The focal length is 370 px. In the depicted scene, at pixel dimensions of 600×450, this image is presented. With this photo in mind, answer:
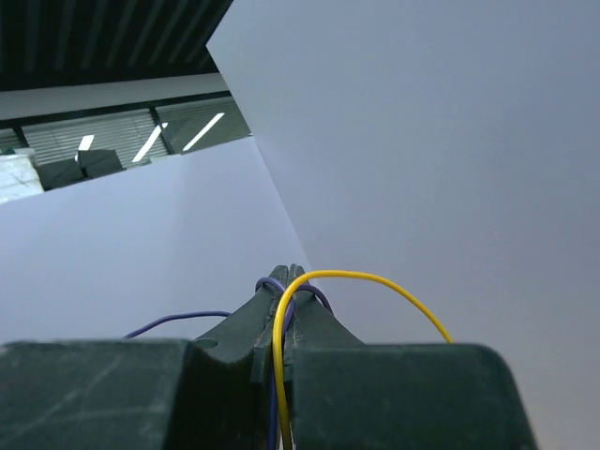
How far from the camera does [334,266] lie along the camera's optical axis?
929 millimetres

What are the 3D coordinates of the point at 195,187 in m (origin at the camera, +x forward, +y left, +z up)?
(0.852, 0.245, 0.091)

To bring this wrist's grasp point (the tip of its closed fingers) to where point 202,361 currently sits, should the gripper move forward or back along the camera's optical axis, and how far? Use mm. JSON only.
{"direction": "back", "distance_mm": 113}

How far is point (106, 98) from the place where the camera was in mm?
2288

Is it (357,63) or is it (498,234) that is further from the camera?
(357,63)

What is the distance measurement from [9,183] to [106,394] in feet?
6.783

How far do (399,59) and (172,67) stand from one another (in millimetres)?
2269

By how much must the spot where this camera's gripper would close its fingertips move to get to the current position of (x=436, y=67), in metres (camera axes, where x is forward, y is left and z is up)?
(0.408, -0.209, 0.263)

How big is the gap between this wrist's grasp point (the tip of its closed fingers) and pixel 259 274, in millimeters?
762

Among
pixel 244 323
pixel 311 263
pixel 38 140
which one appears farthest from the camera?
pixel 38 140

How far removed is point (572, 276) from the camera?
548 millimetres

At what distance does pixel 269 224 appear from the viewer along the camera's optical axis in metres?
0.943

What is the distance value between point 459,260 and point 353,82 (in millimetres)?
377

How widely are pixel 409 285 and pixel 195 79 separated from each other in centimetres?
245.3

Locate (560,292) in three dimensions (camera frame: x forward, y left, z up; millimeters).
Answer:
(571, -402, -102)

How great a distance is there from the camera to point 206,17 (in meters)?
2.127

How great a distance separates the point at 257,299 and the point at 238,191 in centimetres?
82.7

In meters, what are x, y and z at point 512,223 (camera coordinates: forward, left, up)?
(0.577, -0.331, 0.006)

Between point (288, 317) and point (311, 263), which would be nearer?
point (288, 317)

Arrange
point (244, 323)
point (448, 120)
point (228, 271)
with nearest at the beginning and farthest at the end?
point (244, 323) < point (448, 120) < point (228, 271)

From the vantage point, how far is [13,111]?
2.004 meters

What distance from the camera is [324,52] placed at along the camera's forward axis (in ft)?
2.264

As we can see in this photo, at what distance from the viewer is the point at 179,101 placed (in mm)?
2584

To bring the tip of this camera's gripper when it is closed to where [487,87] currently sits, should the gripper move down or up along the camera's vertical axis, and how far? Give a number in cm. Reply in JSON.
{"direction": "up", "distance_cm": 21.7}

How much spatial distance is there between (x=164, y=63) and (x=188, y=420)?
2.723 meters

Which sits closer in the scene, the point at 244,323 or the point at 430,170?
the point at 244,323

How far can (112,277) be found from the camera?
0.720 metres
